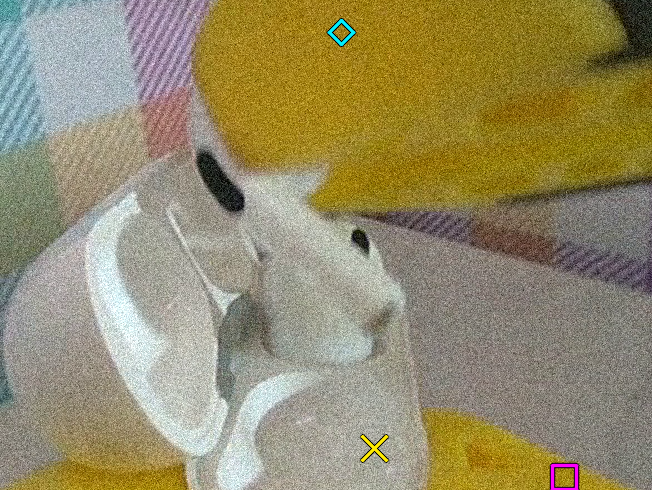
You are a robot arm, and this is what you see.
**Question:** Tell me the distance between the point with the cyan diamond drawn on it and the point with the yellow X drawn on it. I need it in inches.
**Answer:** 1.4 inches

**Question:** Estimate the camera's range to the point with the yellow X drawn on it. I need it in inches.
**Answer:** Looks like 3.1 inches.

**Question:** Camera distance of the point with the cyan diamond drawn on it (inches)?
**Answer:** Somewhere near 2.8 inches.

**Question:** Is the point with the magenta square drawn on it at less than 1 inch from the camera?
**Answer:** no

